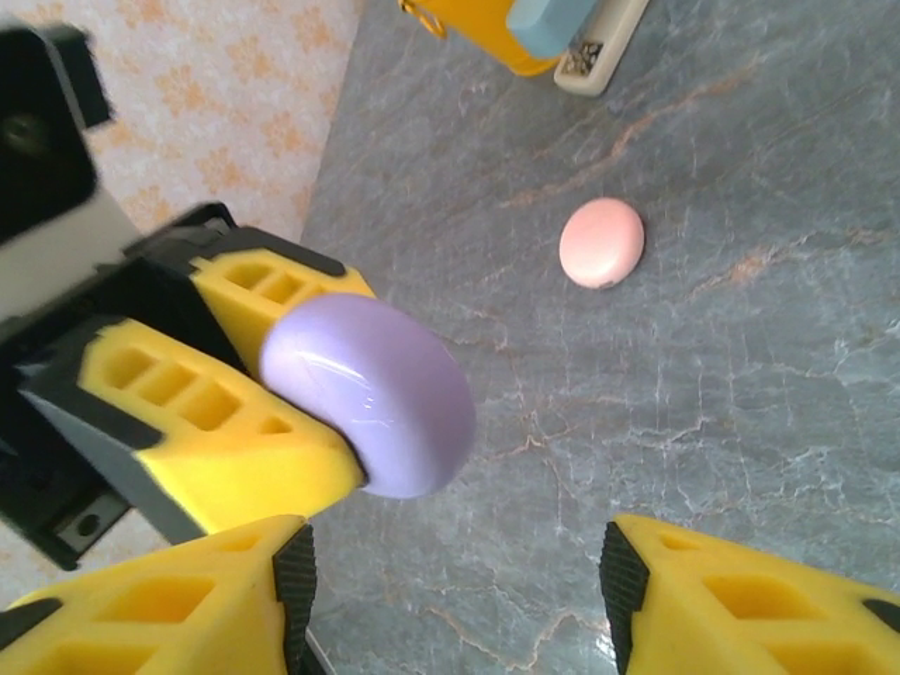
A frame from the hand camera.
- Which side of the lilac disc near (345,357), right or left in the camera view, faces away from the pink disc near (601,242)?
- left
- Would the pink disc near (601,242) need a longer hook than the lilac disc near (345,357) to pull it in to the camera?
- yes
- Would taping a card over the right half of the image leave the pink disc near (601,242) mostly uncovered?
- no
